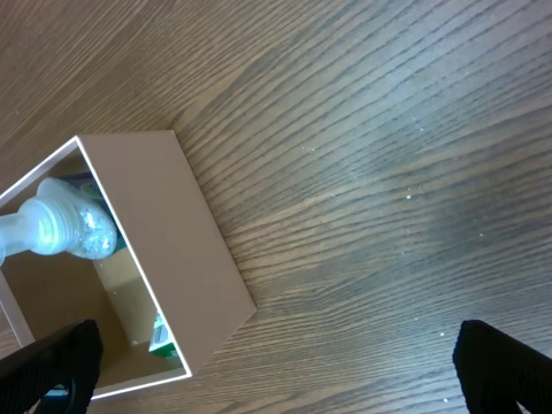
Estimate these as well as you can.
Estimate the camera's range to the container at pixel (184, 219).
Roughly 31.3 centimeters from the viewpoint.
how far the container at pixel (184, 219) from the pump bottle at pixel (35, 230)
That's roughly 10.7 centimeters.
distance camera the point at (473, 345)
8.7 centimeters or so.
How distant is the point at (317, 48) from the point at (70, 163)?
Just about 20.8 centimeters.
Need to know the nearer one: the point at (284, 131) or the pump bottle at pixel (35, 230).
The pump bottle at pixel (35, 230) sits closer.
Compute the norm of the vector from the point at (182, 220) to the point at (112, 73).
Just about 17.5 centimeters.
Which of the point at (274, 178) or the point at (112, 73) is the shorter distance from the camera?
The point at (274, 178) is the nearer one.
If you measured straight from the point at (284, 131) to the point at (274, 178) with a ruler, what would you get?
Looks like 4.0 centimeters.
